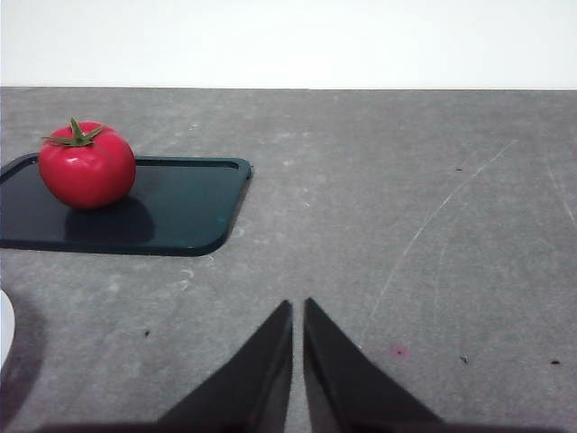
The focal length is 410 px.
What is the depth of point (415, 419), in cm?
6.6
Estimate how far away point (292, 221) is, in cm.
36.6
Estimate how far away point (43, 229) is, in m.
0.35
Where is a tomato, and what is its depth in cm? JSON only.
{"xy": [87, 164], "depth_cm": 34.1}
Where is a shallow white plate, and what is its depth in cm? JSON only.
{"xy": [6, 311], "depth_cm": 25.9}
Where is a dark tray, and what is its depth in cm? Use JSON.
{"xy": [178, 209], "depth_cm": 37.7}
